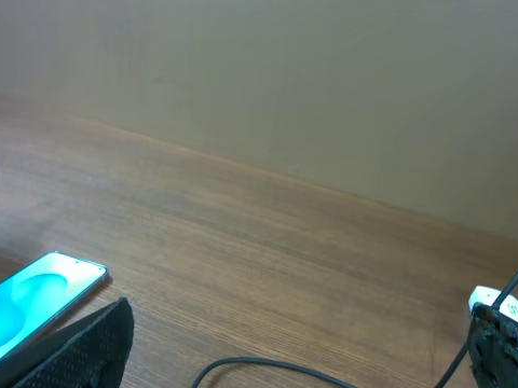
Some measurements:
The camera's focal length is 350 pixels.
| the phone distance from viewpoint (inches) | 10.8 |
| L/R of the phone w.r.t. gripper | left |
